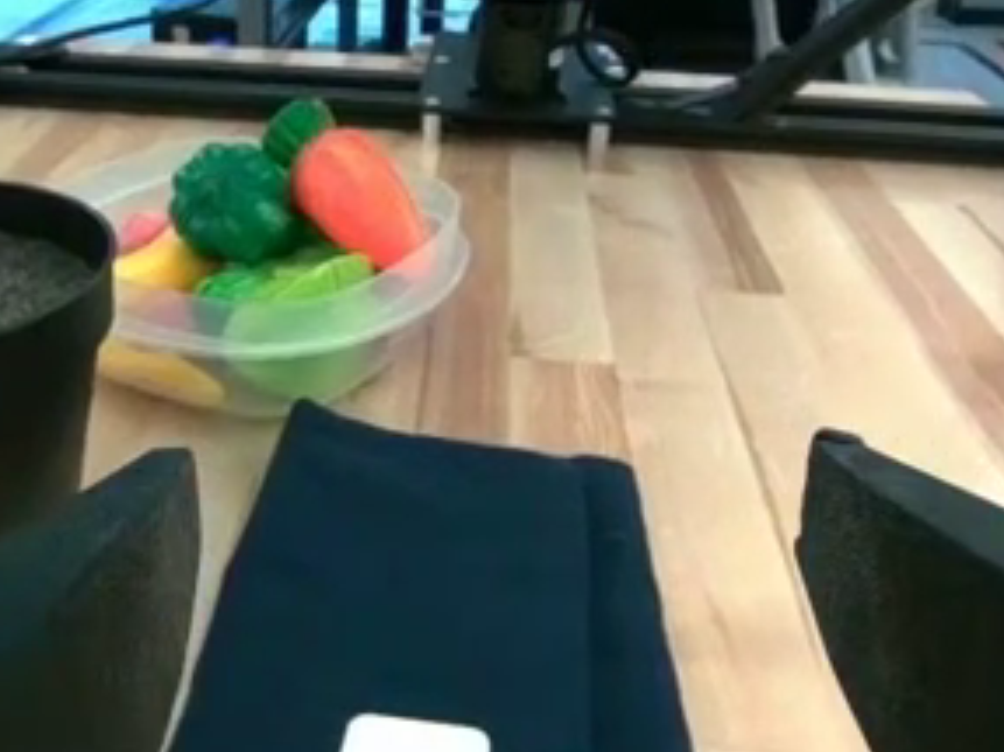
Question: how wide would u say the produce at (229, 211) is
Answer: 47 millimeters.

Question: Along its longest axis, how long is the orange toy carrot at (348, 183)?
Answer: 60 millimeters.

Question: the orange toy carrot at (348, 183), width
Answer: 40 millimeters.

